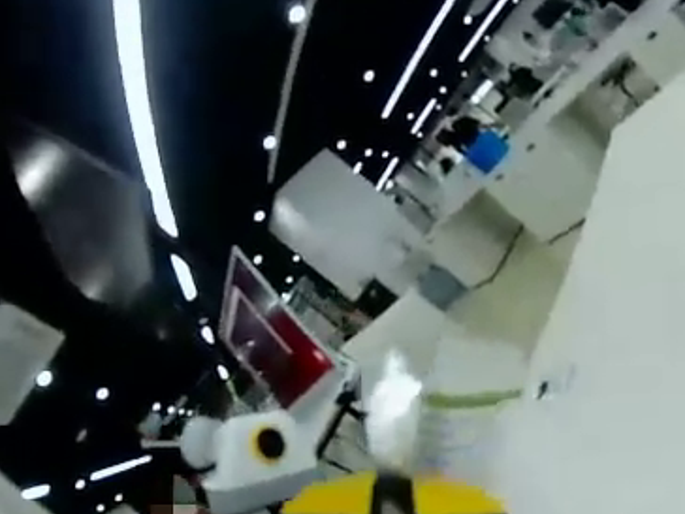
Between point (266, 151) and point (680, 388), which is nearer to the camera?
point (680, 388)

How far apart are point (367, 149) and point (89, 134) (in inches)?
152.33

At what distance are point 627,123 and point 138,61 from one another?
202.8 centimetres

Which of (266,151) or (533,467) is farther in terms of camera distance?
(266,151)

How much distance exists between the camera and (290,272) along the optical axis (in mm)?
5686

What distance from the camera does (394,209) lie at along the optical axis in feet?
15.963

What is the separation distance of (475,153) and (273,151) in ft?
7.338

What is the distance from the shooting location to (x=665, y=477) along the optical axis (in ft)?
0.562

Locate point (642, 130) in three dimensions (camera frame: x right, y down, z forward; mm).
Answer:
(625, -297, 635)

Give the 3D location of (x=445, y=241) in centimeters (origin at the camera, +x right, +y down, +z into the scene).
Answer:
(94.8, -14.9, 358.6)

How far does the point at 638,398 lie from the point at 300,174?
4.910 meters

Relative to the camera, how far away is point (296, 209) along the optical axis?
4756 mm

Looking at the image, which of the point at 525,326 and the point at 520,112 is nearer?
the point at 525,326

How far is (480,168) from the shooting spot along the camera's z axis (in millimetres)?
2859

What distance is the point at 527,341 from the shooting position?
2030 mm

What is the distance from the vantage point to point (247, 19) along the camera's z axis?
2.556 m

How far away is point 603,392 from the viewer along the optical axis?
30.4 centimetres
